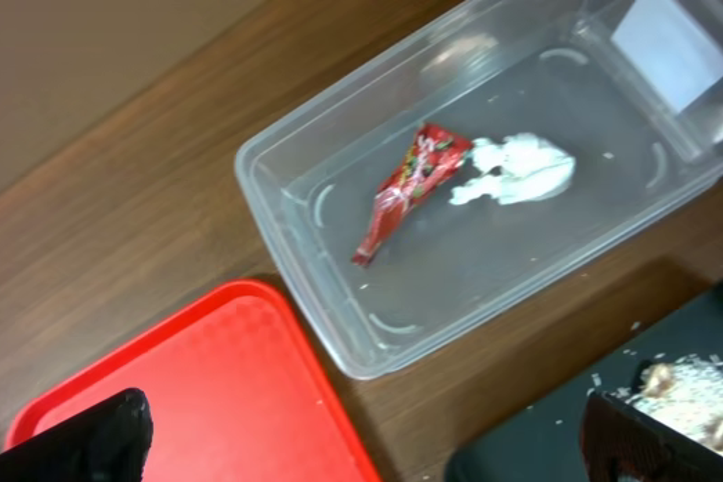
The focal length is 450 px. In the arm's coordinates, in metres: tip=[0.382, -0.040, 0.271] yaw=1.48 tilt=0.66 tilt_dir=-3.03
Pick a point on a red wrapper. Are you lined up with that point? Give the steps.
Red wrapper: pixel (438, 151)
Where the gripper would land, going straight down: (420, 362)
Error right in the picture ≈ 0.020 m
Error up in the picture ≈ 0.170 m
Picture right, in the arm's axes = (cos(yaw), sin(yaw)) = (cos(1.48), sin(1.48)) = (0.091, 0.996)
Picture up, in the arm's axes = (-sin(yaw), cos(yaw)) = (-0.996, 0.091)
Move = error right * picture right + error up * picture up = 0.020 * (0.091, 0.996) + 0.170 * (-0.996, 0.091) = (-0.168, 0.035) m
Target = tip + move = (0.382, -0.040) + (-0.168, 0.035) = (0.214, -0.005) m
Length of the move = sqrt((-0.168)^2 + 0.035^2) = 0.172 m
Lined up (within 0.02 m)? 0.172 >= 0.02, so no
